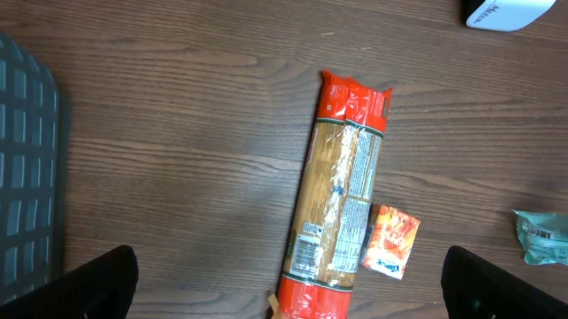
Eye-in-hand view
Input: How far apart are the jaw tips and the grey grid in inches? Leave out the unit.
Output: 11.1
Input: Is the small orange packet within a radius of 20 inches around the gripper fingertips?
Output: Yes
